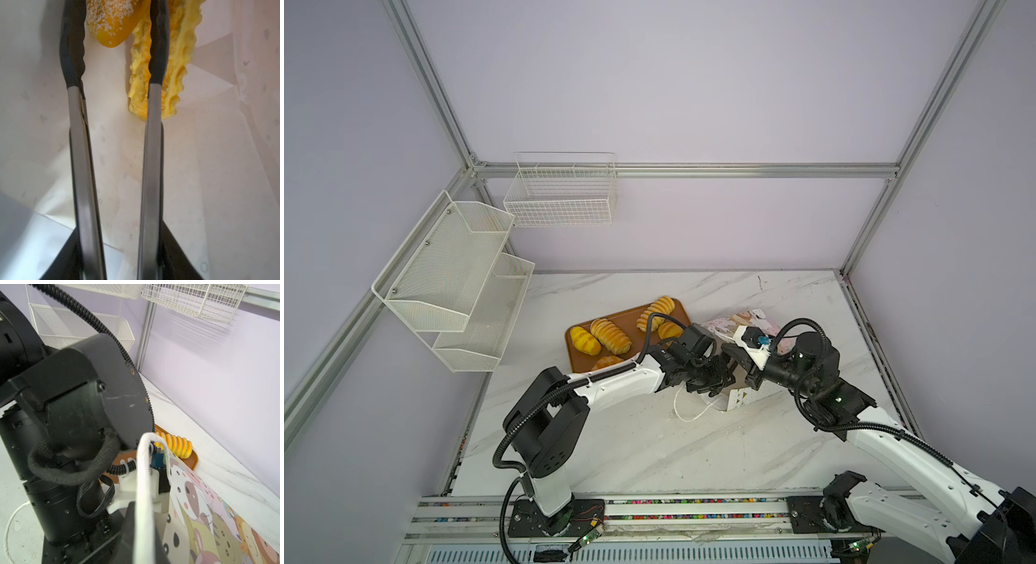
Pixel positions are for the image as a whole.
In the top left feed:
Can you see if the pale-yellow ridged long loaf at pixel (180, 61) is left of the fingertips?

no

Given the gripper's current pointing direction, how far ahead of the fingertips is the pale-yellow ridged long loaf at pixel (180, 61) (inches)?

About 4.1 in along the axis.

